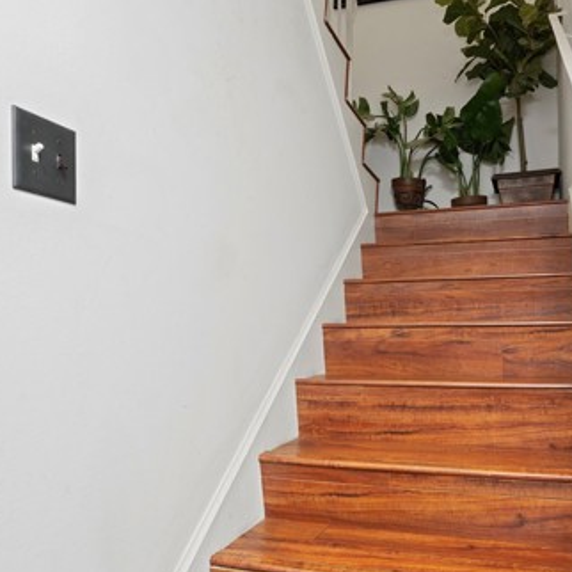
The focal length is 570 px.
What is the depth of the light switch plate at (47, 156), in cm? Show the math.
Edges: (13, 106), (74, 204)
Actual size ≈ 17.2 cm
Size in pixels = √((74 - 13)² + (204 - 106)²) = 115 px
Distance from the camera = focal length × actual size / size in pixels = 570 × 17.2 / 115 = 85.3 cm
